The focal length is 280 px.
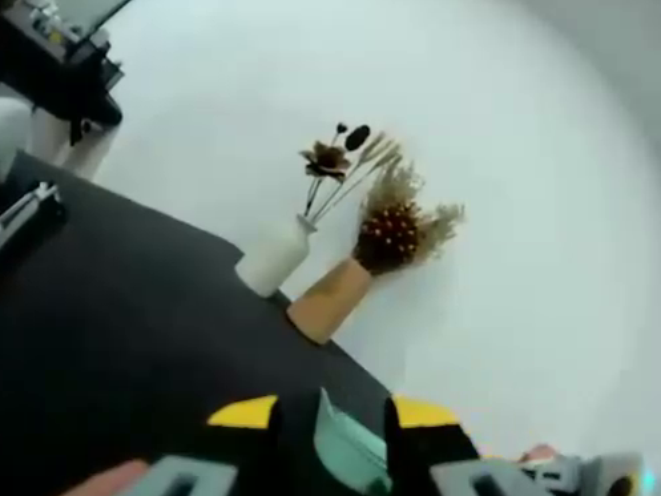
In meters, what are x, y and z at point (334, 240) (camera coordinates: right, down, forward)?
(0.008, -0.017, 0.591)

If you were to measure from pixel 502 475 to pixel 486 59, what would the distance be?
101.3 cm

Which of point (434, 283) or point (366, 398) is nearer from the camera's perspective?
point (366, 398)

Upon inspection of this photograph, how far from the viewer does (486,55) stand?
64.7 centimetres

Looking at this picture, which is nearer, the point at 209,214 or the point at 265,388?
the point at 265,388

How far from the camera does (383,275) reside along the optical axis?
575 millimetres

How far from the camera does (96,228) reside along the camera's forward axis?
16.1cm

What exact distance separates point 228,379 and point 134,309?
0.078 metres

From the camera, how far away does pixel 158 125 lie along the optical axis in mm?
659

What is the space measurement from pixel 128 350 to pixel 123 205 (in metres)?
0.199

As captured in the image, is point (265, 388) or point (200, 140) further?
point (200, 140)

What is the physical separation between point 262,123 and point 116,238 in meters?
0.548

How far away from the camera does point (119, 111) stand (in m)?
0.648

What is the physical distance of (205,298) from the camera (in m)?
0.247

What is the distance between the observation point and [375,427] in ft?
0.930

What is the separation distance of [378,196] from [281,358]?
12.92 inches

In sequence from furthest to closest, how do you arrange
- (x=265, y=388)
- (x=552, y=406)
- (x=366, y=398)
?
(x=552, y=406), (x=366, y=398), (x=265, y=388)

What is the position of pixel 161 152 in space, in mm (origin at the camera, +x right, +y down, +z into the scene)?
(-470, -274, 645)

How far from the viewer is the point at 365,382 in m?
0.448

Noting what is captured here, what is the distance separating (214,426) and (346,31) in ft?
3.114

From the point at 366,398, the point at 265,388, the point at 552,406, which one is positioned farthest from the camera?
the point at 552,406

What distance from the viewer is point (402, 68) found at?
64.3 cm

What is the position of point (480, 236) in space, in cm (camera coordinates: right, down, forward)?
(34.3, -3.2, 57.5)
